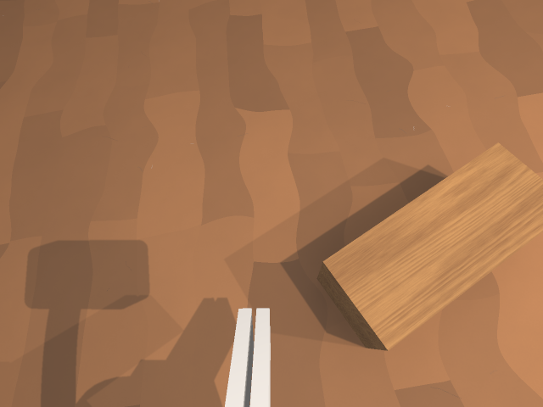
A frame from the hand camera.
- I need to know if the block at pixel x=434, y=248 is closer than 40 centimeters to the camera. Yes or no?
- yes
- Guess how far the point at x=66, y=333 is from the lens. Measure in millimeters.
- Close to 204 millimeters.
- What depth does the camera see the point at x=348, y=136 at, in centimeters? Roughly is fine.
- The point at x=348, y=136 sits about 25 centimeters away.
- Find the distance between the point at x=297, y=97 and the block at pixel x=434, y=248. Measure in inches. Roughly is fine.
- Approximately 7 inches.
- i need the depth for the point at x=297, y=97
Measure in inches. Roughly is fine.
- Roughly 11 inches.
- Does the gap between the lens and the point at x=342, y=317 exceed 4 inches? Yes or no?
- yes
